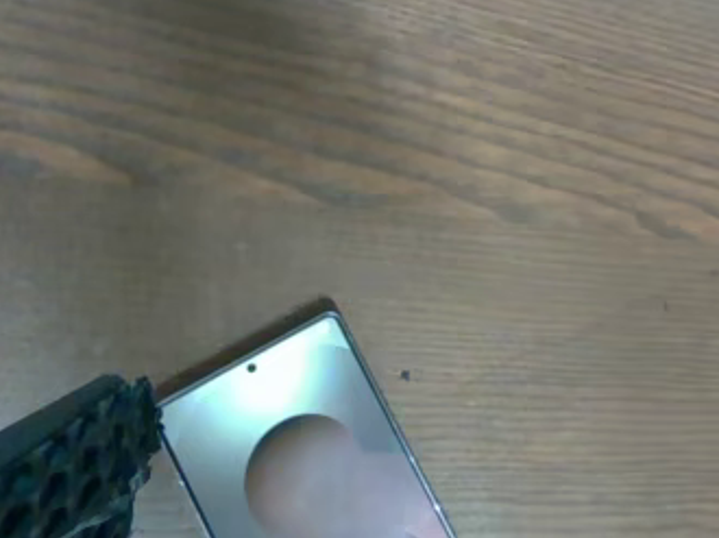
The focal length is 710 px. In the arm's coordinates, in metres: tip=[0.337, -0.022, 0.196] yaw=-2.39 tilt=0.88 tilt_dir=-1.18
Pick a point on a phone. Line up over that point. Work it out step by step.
Phone: at (306, 482)
Going straight down, the gripper lands at: (256, 420)
Offset right in the picture ≈ 0.021 m
Offset up in the picture ≈ -0.022 m
Picture right, in the arm's axes = (cos(yaw), sin(yaw)) = (cos(-2.39), sin(-2.39)) = (-0.731, -0.683)
Picture up, in the arm's axes = (-sin(yaw), cos(yaw)) = (0.683, -0.731)
Move = offset right × picture right + offset up × picture up = 0.021 × (-0.731, -0.683) + (-0.022) × (0.683, -0.731) = (-0.030, 0.002) m
Target = tip + move = (0.337, -0.022) + (-0.030, 0.002) = (0.307, -0.020) m
Distance to move = √((-0.030)² + 0.002²) = 0.030 m
Lined up to begin with (within 0.02 m)? 0.030 ≥ 0.02, so no
